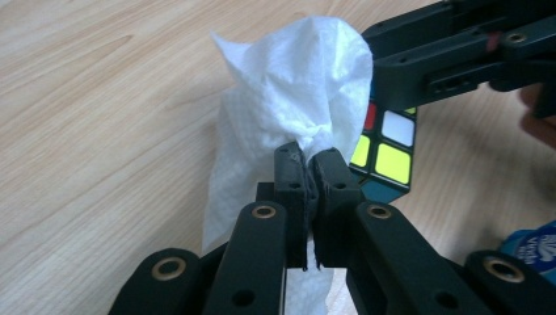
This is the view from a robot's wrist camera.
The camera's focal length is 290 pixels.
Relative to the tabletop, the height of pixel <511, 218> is 0.0 cm.
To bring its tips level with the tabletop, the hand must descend 4.7 cm.
